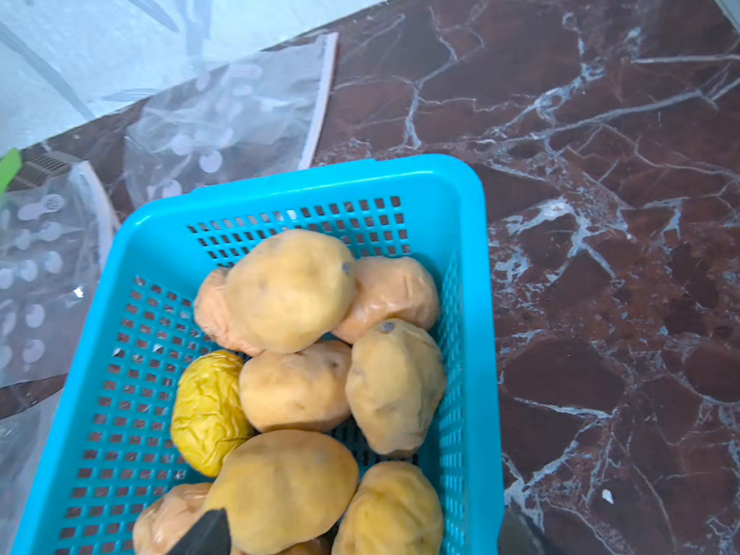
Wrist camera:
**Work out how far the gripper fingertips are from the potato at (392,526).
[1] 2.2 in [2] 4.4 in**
[2]

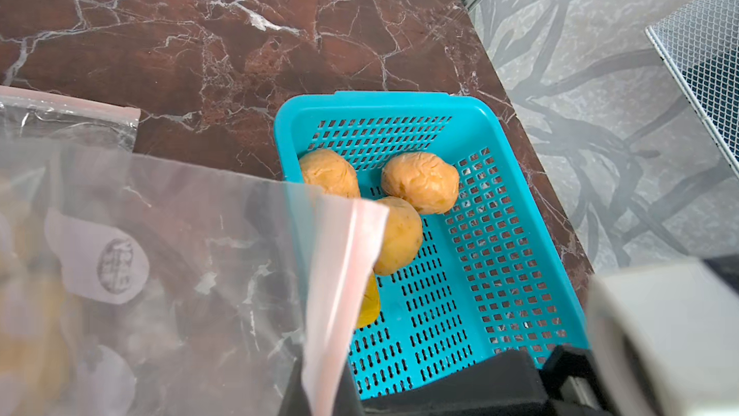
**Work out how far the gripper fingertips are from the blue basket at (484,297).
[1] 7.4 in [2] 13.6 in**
[2]

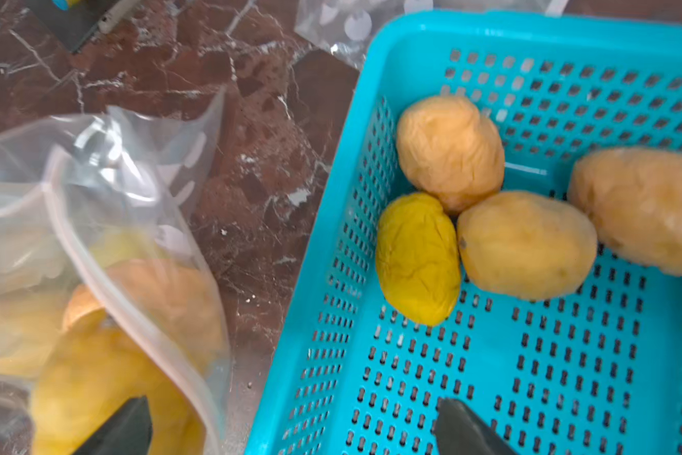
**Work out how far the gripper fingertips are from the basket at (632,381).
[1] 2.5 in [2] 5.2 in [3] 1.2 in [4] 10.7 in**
[4]

